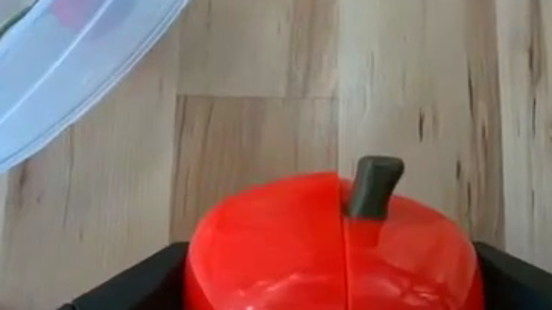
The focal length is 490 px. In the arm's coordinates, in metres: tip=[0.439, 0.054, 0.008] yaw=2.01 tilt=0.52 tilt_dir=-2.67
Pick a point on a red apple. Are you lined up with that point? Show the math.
Red apple: at (333, 307)
Going straight down, the gripper lands at: (338, 268)
Error right in the picture ~ -0.003 m
Error up in the picture ~ -0.006 m
Picture right, in the arm's axes = (cos(yaw), sin(yaw)) = (cos(2.01), sin(2.01)) = (-0.425, 0.905)
Picture up, in the arm's axes = (-sin(yaw), cos(yaw)) = (-0.905, -0.425)
Move = error right * picture right + error up * picture up = -0.003 * (-0.425, 0.905) + (-0.006) * (-0.905, -0.425) = (0.007, 0.000) m
New position = tip + move = (0.439, 0.054) + (0.007, 0.000) = (0.446, 0.054) m
Length of the move = sqrt(0.007**2 + 0.000**2) = 0.007 m
Lined up (within 0.02 m)? 0.007 < 0.02, so yes
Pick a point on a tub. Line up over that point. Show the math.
Tub: at (31, 72)
Going straight down, the gripper lands at: (338, 268)
Error right in the picture ~ -0.055 m
Error up in the picture ~ 0.034 m
Picture right, in the arm's axes = (cos(yaw), sin(yaw)) = (cos(2.01), sin(2.01)) = (-0.425, 0.905)
Picture up, in the arm's axes = (-sin(yaw), cos(yaw)) = (-0.905, -0.425)
Move = error right * picture right + error up * picture up = -0.055 * (-0.425, 0.905) + 0.034 * (-0.905, -0.425) = (-0.007, -0.064) m
New position = tip + move = (0.439, 0.054) + (-0.007, -0.064) = (0.432, -0.010) m
Length of the move = sqrt((-0.007)**2 + (-0.064)**2) = 0.064 m
Lined up already (within 0.02 m)? 0.064 >= 0.02, so no
